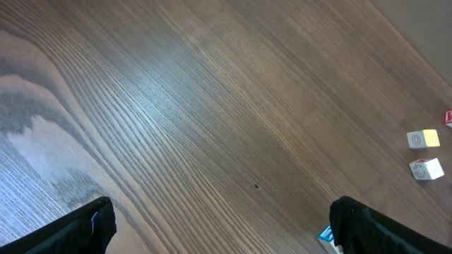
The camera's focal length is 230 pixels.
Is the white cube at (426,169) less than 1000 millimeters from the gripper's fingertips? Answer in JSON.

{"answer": true}

